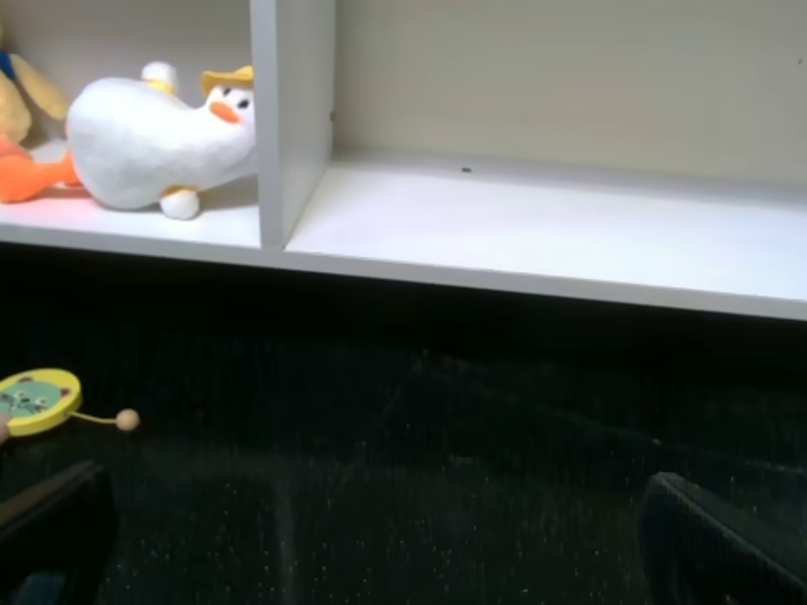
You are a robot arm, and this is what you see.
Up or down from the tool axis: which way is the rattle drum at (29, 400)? The gripper should go down.
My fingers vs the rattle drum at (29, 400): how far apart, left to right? From here, 0.198 m left.
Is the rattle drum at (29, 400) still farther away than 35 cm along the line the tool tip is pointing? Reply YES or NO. NO
